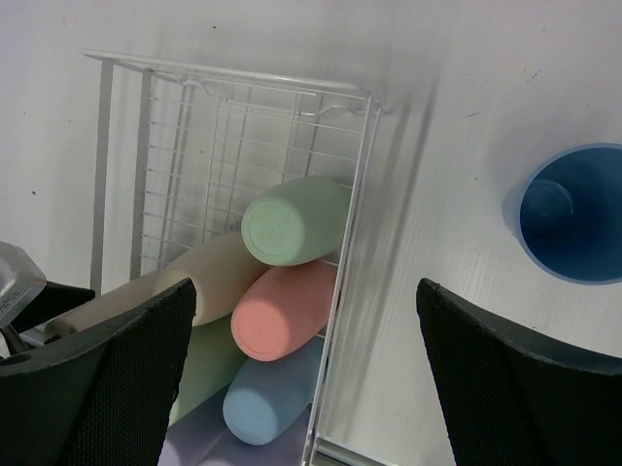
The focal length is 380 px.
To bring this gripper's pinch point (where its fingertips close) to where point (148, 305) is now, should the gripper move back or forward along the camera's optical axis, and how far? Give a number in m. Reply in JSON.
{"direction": "back", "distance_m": 0.033}

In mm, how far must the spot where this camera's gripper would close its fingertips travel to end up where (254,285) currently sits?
179

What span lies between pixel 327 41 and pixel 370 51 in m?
0.049

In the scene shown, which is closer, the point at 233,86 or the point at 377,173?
the point at 377,173

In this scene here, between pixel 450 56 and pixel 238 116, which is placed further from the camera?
pixel 238 116

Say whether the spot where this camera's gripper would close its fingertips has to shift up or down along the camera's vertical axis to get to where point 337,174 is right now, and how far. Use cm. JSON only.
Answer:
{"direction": "up", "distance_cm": 8.4}

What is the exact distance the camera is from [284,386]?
1.062 feet

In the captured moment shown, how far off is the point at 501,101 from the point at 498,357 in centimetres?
33.9

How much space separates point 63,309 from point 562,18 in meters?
0.535

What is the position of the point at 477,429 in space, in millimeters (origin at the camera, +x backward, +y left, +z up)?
(-95, -43, -50)

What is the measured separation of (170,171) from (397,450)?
418mm

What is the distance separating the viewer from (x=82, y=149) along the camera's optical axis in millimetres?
510

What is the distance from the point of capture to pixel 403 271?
0.395m

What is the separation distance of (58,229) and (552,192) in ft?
2.003

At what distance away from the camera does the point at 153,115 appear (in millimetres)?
470

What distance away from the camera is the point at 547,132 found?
1.129 ft

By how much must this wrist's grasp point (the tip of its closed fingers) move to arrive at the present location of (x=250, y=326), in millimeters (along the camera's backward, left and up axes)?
(-149, 44, -52)

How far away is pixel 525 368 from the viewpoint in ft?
0.242

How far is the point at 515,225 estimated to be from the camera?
0.801 feet

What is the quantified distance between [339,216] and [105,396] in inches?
9.82

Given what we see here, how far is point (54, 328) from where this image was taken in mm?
327

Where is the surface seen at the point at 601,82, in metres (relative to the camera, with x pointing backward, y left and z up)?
(-0.329, -0.255, 0.133)

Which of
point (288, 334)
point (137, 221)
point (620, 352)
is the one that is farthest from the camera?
point (137, 221)

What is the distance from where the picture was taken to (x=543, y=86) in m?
0.342

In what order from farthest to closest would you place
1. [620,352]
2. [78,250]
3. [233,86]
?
[78,250], [233,86], [620,352]

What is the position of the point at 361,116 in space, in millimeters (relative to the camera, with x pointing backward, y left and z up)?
(-394, -54, 123)

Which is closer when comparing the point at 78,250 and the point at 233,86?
the point at 233,86
